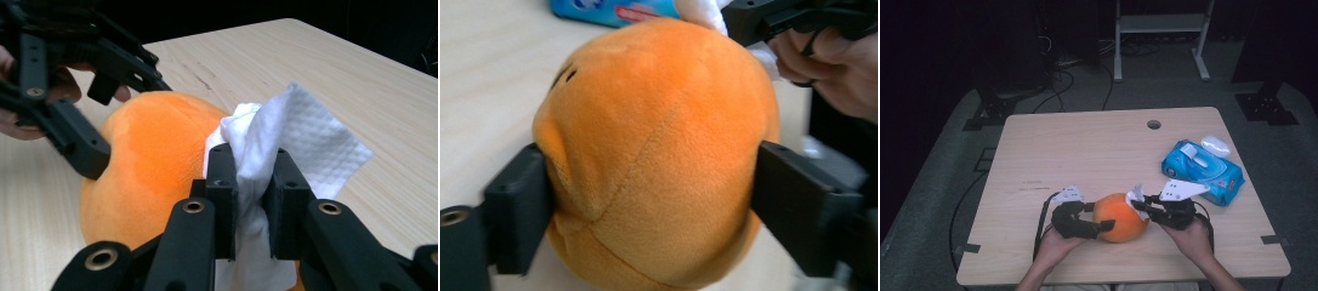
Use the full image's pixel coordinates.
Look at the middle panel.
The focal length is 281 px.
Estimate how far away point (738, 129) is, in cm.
8.2
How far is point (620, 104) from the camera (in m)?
0.077
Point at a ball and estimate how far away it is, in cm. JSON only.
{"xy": [658, 149], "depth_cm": 7.4}
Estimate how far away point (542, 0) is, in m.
0.319
